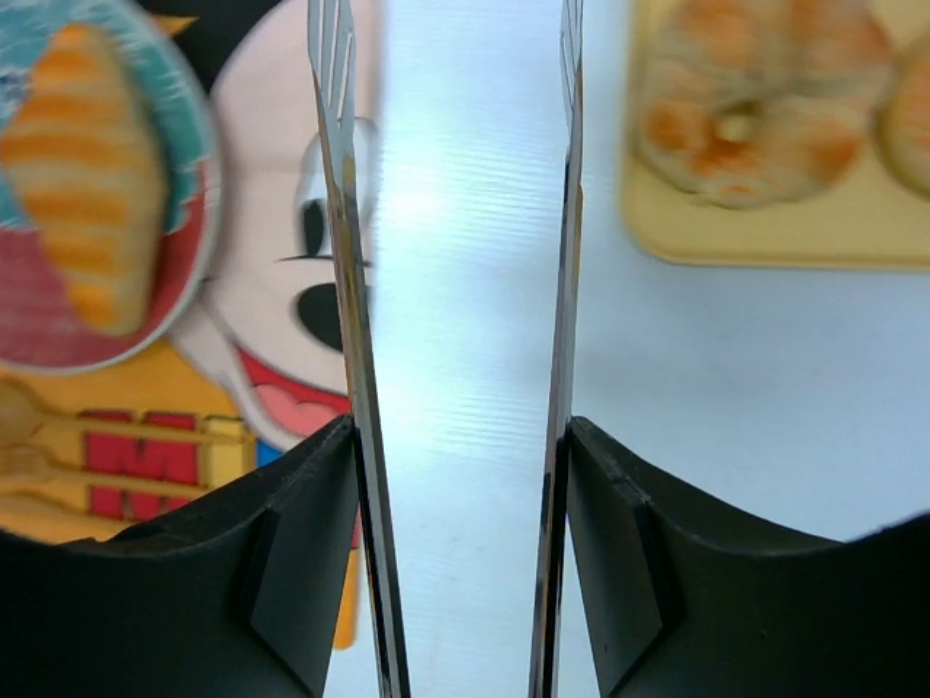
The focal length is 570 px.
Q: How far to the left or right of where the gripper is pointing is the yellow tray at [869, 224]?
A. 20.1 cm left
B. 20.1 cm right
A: B. 20.1 cm right
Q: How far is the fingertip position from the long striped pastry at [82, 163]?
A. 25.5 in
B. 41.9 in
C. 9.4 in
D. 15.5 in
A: C. 9.4 in
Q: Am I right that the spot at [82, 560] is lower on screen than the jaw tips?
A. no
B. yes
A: B. yes
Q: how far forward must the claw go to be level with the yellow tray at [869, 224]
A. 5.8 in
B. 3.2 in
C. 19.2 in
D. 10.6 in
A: A. 5.8 in
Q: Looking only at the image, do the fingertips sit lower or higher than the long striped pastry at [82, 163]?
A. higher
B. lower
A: B. lower
